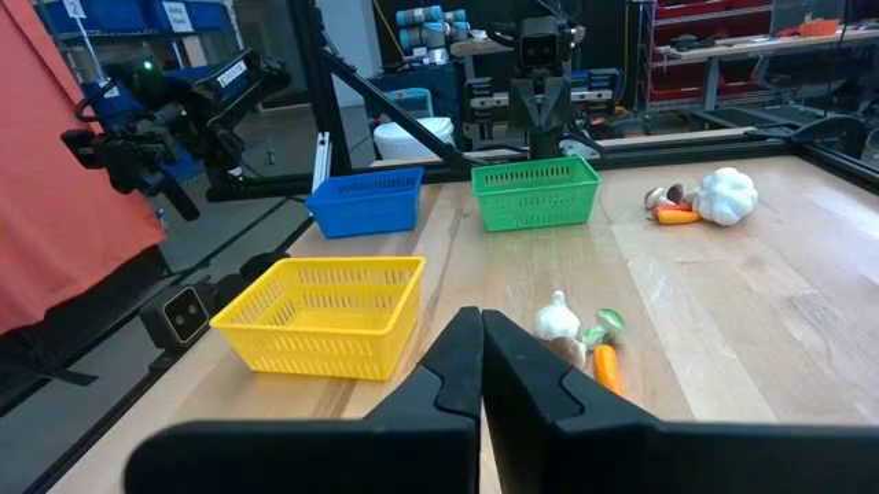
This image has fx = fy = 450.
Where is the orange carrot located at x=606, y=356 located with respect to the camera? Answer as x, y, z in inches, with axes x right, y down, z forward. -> (4.7, 3.0, 12.5)
